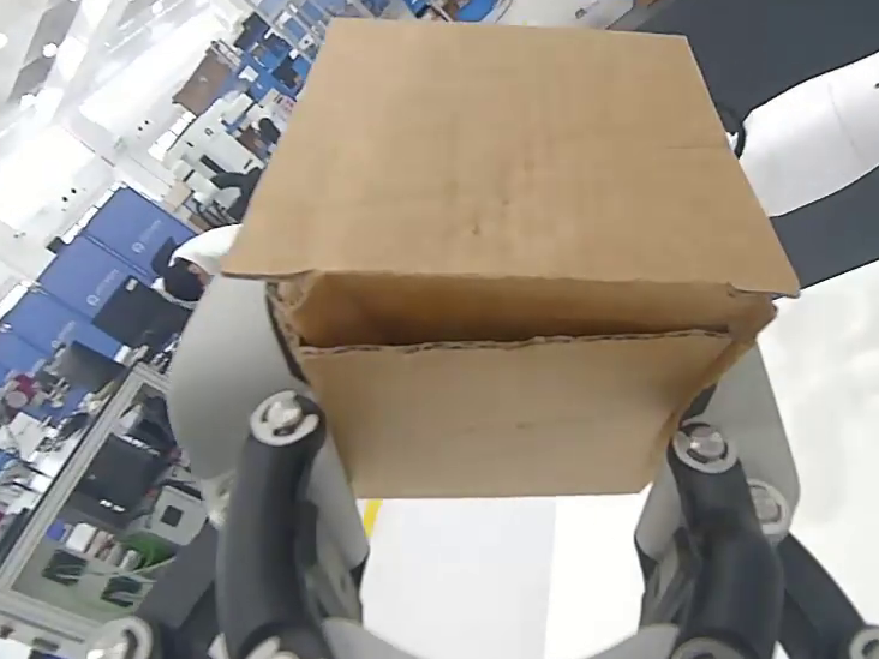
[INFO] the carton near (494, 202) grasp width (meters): 0.083
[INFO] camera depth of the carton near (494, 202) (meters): 0.090
